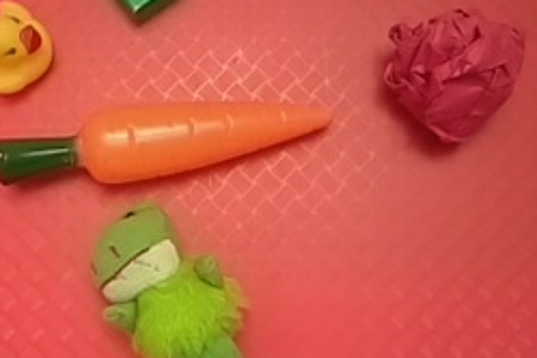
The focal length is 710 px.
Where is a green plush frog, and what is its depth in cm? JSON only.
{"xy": [167, 300], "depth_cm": 25.5}
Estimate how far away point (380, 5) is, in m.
0.294
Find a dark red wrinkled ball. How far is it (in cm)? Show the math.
Position in the image: (456, 74)
Opposite edges: (390, 55), (510, 95)
Span in pixels = √((510 - 390)² + (95 - 55)²) = 126 px
Real span ≈ 4.9 cm
Distance from the camera = focal length × real span / span in pixels = 710 × 4.9 / 126 = 27.6 cm
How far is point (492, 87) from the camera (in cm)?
26.7
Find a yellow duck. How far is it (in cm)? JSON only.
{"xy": [9, 48], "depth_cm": 28.4}
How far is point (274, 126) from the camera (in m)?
0.281
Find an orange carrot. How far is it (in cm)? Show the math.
Position in the image: (167, 143)
Opposite edges: (158, 104), (166, 175)
Span in pixels = √((166 - 158)² + (175 - 104)²) = 71 px
Real span ≈ 2.8 cm
Distance from the camera = focal length × real span / span in pixels = 710 × 2.8 / 71 = 28.0 cm
